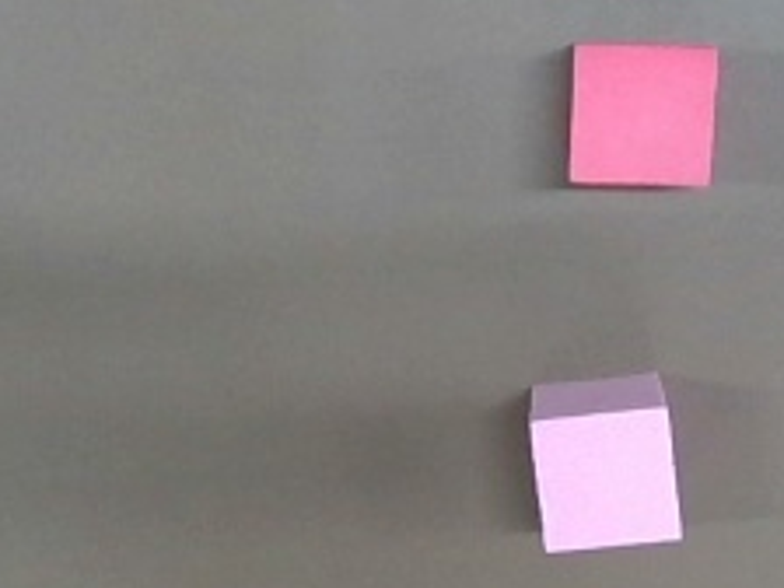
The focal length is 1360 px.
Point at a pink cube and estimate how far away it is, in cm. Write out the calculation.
Position in the image: (603, 449)
Opposite edges: (595, 382), (613, 542)
Size in the image = sqrt((613 - 595)^2 + (542 - 382)^2) = 161 px
Real size: about 7.1 cm
Depth = focal length * real size / size in the image = 1360 * 7.1 / 161 = 60.0 cm
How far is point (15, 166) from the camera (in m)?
0.65
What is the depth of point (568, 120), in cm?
63.0
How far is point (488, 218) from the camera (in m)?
0.64
